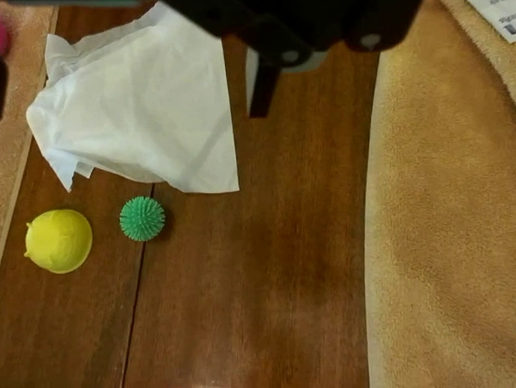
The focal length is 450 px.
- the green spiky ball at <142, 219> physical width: 4.0 centimetres.
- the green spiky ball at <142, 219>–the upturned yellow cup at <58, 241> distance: 7.8 centimetres.
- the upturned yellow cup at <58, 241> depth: 39.6 centimetres.
